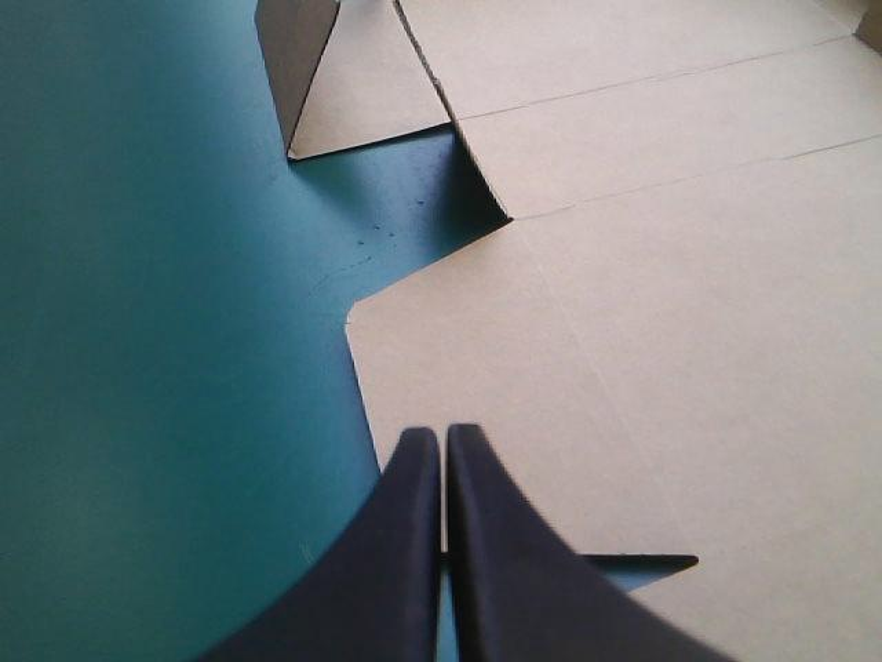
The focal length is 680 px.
[request] How far in front of the end effector tip, along its axis, is the teal-green cover seen at (153, 346)? Answer in inches. Number only.
[reply] 7.4
[request] Looking at the image, is the teal-green cover seen at (153, 346) situated on the gripper's left or right?
[reply] left
